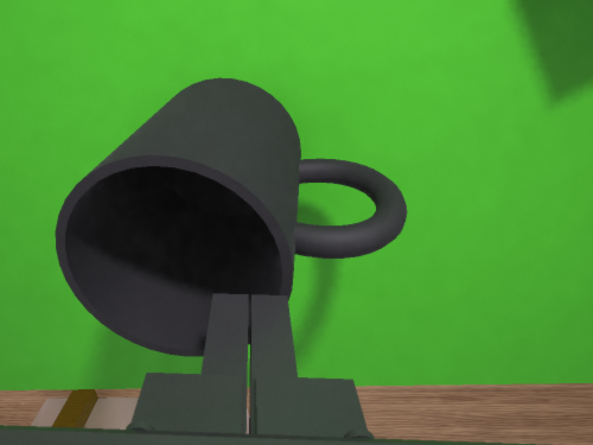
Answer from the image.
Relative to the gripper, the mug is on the left.
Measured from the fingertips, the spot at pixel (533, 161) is 0.15 m away.
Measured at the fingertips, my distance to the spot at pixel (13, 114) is 0.16 m.
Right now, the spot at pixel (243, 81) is 0.11 m from the gripper tips.
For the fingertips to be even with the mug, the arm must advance 0.08 m.
